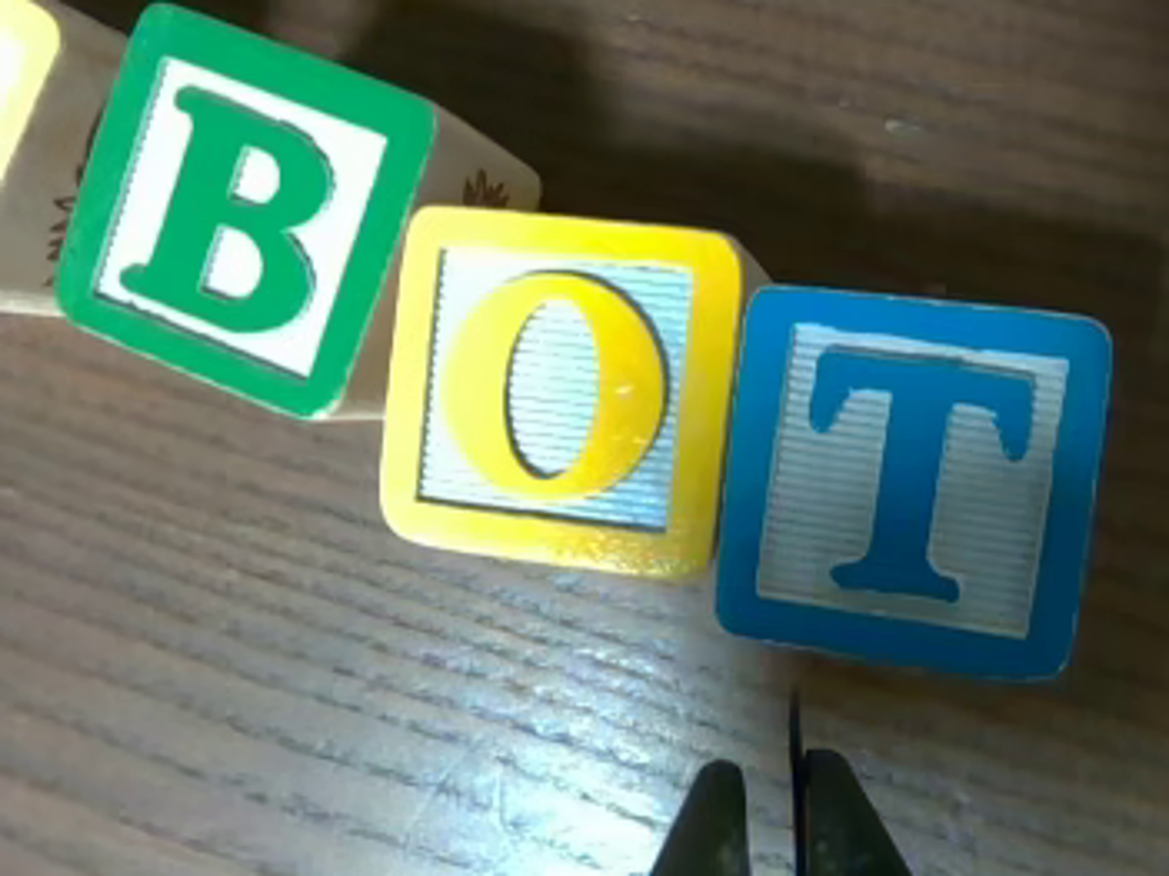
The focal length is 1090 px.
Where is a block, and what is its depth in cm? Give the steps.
Pixel: (917, 431)
Edge pixels: (731, 459), (1091, 504)
Size in pixels = √((1091 − 731)² + (504 − 459)²) = 363 px
Actual size ≈ 2.9 cm
Distance = focal length × actual size / size in pixels = 1090 × 2.9 / 363 = 8.7 cm
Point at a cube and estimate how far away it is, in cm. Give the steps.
Pixel: (564, 361)
Edge pixels: (543, 562), (589, 222)
Size in pixels = √((589 − 543)² + (562 − 222)²) = 343 px
Actual size ≈ 2.9 cm
Distance = focal length × actual size / size in pixels = 1090 × 2.9 / 343 = 9.2 cm
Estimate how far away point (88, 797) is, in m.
0.134
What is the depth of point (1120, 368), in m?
0.116
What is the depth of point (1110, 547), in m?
0.117
